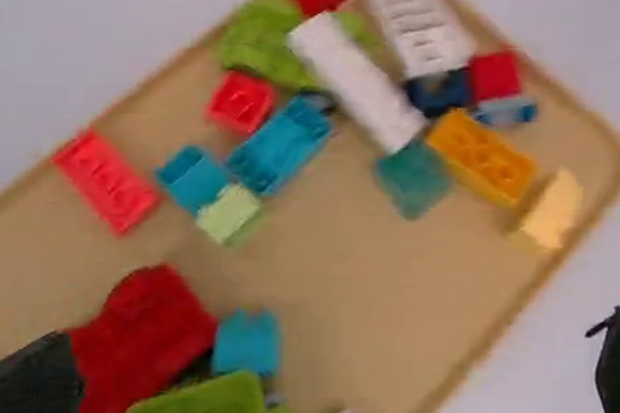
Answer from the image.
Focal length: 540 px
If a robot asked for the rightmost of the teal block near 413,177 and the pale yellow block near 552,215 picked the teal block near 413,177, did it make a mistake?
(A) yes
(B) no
A
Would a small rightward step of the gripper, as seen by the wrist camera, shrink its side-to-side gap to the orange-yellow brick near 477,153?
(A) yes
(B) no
A
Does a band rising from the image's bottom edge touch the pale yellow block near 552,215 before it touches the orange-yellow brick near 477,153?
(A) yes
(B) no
A
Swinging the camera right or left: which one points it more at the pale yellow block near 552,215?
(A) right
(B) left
A
